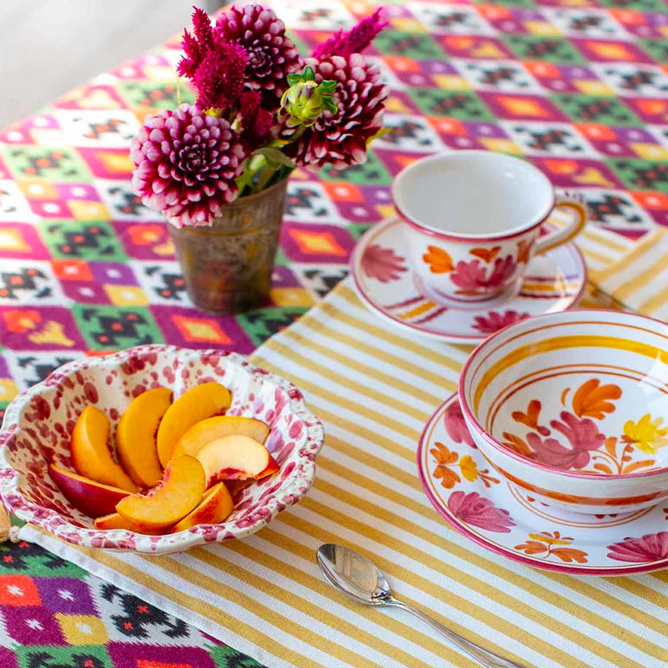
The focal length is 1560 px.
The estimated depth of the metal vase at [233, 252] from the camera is 92cm.
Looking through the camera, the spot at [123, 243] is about 101cm away.
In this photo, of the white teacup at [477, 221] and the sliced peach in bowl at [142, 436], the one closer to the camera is the sliced peach in bowl.
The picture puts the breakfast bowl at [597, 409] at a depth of 84cm.
